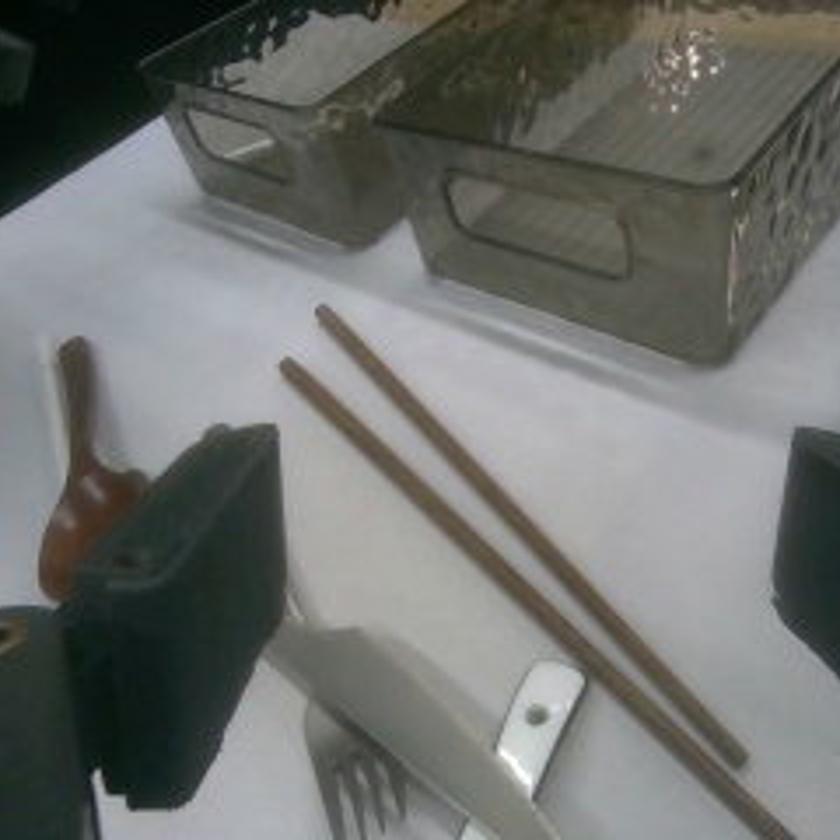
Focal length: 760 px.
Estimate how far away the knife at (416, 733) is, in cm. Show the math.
True size ≈ 1.8 cm
Opposite edges: (397, 758), (439, 703)
Size in pixels = √((439 − 397)² + (758 − 703)²) = 69 px
Depth = focal length × true size / size in pixels = 760 × 1.8 / 69 = 19.8 cm
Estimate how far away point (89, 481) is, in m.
0.289
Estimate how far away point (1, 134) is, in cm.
72.7
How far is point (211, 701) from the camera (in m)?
0.075
